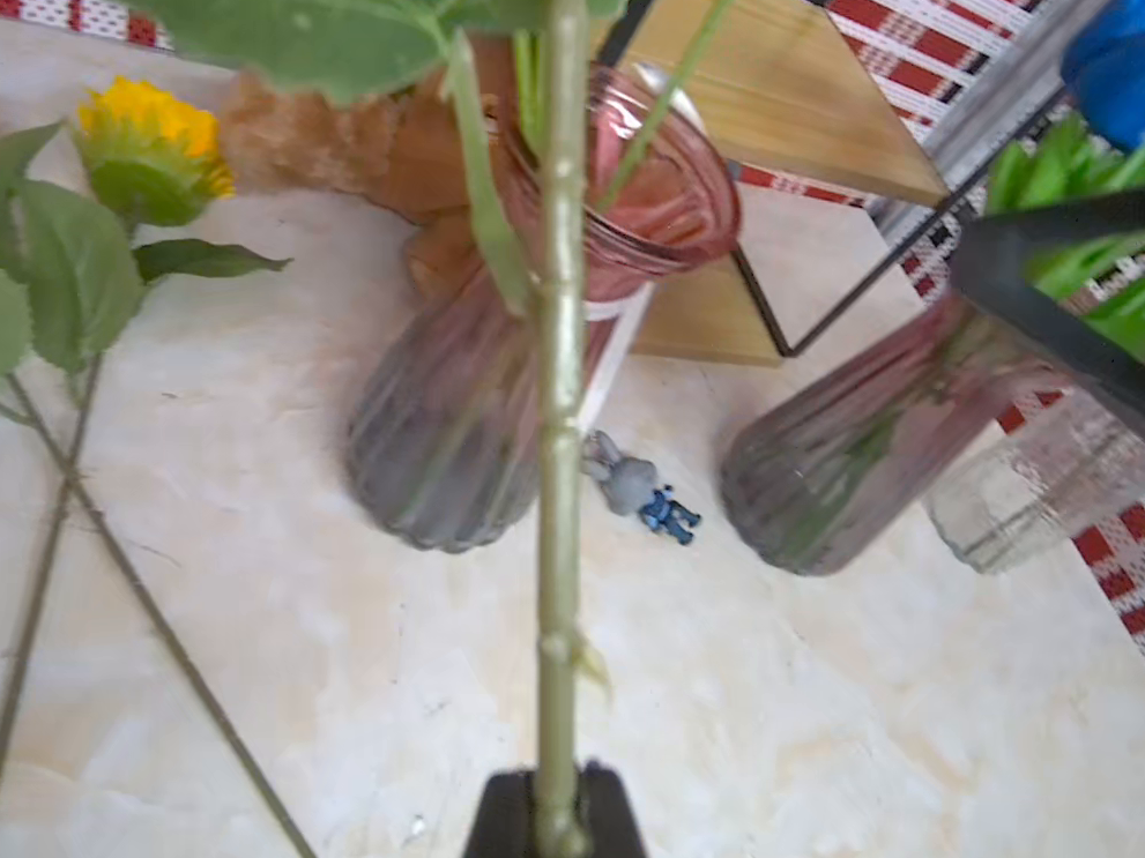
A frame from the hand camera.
If the two vertical halves of the frame changed places, would the yellow sunflower at [146, 136] be found to the left of the centre line?
no

To reach the yellow sunflower at [146, 136] from the image centre, should the gripper move towards or away from the image's left edge?
towards

